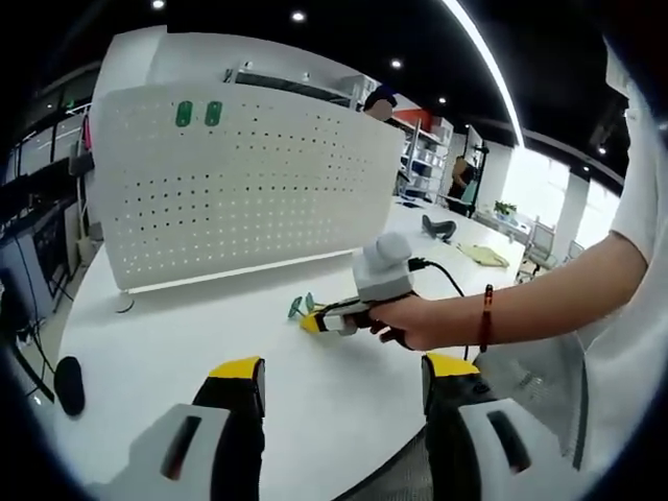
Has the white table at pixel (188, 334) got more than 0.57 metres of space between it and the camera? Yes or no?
No.
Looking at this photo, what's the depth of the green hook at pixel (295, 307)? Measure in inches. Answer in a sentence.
The green hook at pixel (295, 307) is at a depth of 13.7 inches.
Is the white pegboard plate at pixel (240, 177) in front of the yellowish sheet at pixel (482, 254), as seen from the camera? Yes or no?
Yes.
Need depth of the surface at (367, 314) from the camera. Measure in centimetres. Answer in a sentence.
The estimated depth of the surface at (367, 314) from the camera is 25.9 centimetres.
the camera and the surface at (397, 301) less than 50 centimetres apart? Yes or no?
Yes.
